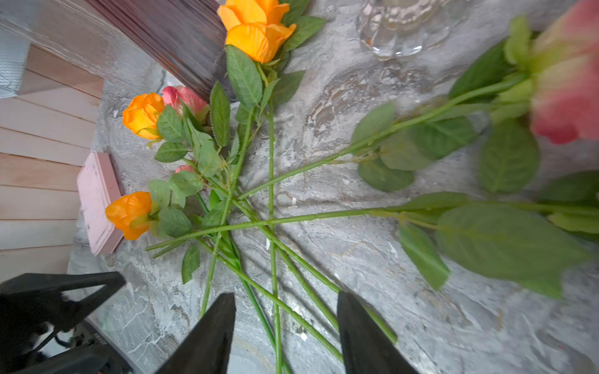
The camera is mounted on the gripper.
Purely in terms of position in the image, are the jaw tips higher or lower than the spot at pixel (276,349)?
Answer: Higher.
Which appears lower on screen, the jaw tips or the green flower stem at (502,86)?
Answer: The jaw tips.
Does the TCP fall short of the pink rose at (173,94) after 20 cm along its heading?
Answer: Yes.
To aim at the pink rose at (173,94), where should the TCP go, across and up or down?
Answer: Left by 16.1 cm; up by 6.2 cm.
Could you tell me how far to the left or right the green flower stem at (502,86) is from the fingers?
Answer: Right by 14.3 cm.
